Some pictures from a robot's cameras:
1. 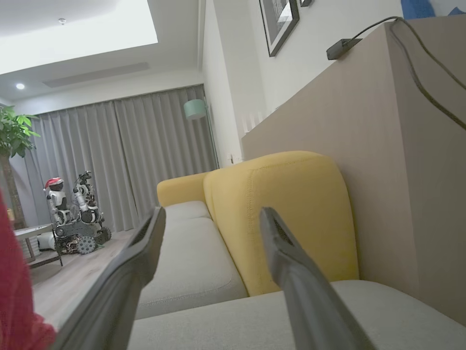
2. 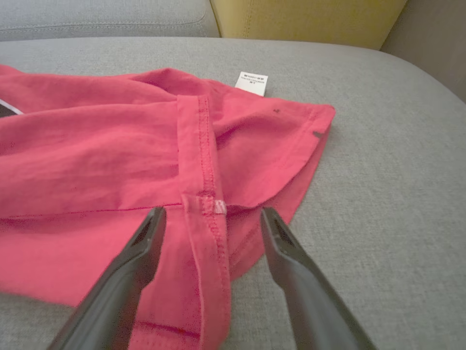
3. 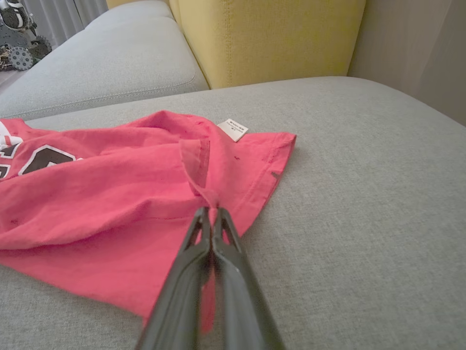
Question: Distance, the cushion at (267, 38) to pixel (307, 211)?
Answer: ~0.42 m

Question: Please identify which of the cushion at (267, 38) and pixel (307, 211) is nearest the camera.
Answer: pixel (307, 211)

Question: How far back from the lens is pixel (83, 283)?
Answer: ~0.13 m

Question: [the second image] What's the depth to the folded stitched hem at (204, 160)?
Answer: ~0.13 m

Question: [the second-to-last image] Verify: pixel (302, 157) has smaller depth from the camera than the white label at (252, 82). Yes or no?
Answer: yes

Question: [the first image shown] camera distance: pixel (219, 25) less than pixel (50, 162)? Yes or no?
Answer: yes

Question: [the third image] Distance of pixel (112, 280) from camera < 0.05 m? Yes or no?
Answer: no

